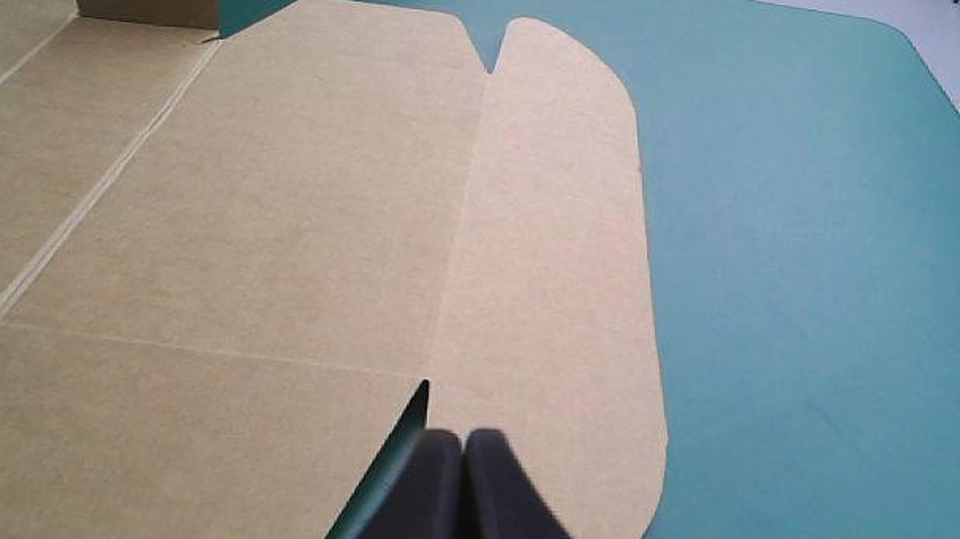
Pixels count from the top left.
how far is the hand from the box seen at [313, 222] at the finger tips
Give it in cm. Answer in JSON.
Answer: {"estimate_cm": 29.5}
